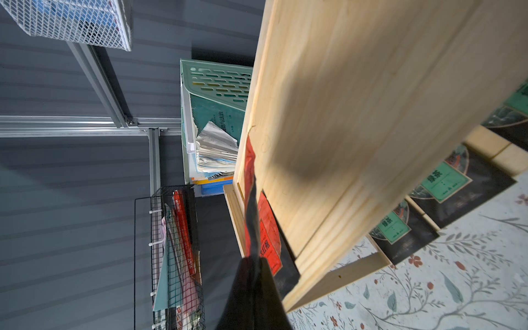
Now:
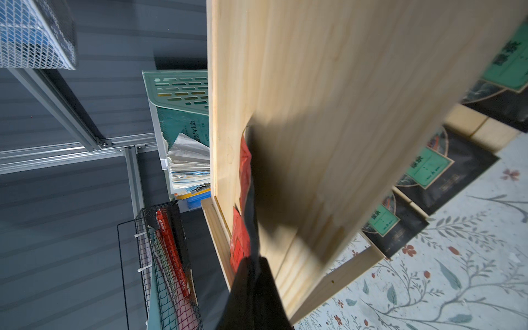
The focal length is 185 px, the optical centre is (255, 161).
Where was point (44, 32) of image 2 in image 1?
[115, 16]
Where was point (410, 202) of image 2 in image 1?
[423, 214]
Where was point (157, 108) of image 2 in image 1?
[191, 95]
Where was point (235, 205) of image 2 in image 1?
[263, 191]
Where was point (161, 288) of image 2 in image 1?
[171, 263]
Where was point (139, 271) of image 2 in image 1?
[150, 246]
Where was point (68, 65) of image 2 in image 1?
[126, 47]
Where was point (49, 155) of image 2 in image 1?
[82, 125]
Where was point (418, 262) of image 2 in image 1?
[422, 273]
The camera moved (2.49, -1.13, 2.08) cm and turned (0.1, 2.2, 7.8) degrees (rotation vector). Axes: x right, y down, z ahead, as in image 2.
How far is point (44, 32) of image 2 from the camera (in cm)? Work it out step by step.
Match in image 1: (115, 16)
Lens distortion: small, but non-square pixels can throw off triangulation
Depth ~ 19.0 cm
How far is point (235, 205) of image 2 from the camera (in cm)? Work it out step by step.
Match in image 1: (263, 191)
Lens distortion: small
With the camera's turn undone = (263, 191) rotated by (-0.1, -2.2, -7.8) degrees = (260, 190)
Disparity in x = 260 - 235 = 25 px
Pixels from centre = 260 - 255 = 5 px
Depth = (focal length * move right - pixels from centre * move ahead) / disparity = (185 * 2.49 - 5 * 2.08) / 25 = (460.65 - 10.4) / 25 = 450.25 / 25 = 18.0 cm
